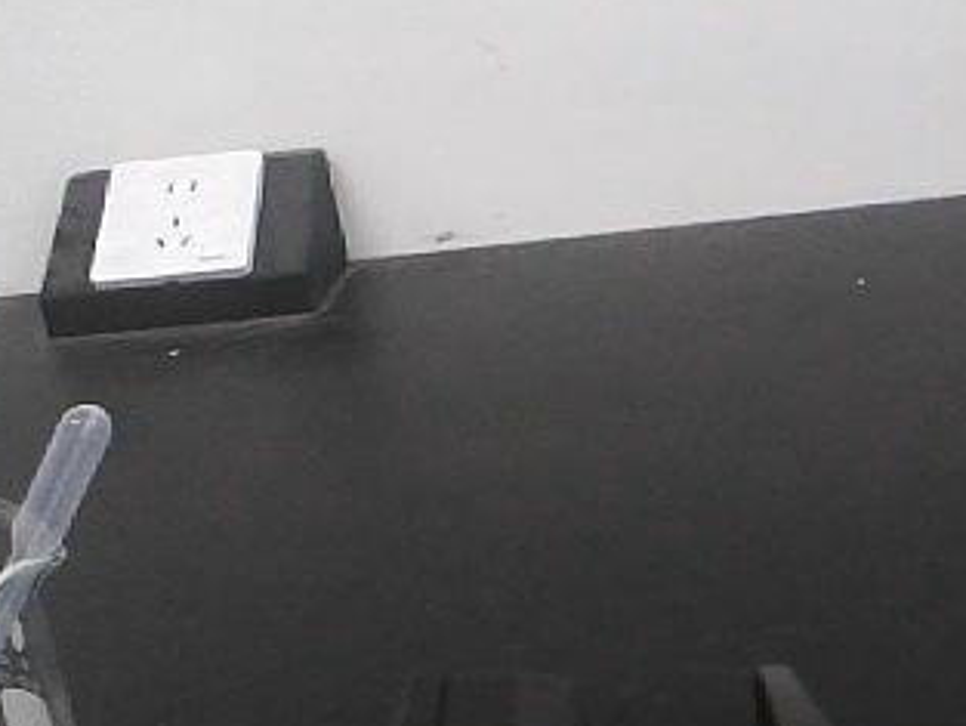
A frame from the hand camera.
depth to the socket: 811 mm.
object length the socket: 152 mm.
